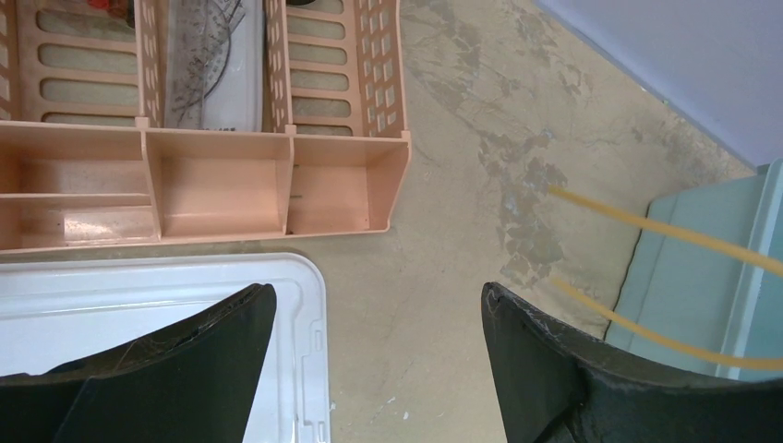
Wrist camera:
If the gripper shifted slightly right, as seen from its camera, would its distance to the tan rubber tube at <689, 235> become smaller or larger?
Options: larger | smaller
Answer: smaller
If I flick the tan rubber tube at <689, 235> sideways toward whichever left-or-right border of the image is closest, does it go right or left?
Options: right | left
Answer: right
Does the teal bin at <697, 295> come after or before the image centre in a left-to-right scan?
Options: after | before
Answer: after
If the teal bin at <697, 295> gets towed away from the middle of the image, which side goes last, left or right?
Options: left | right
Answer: left
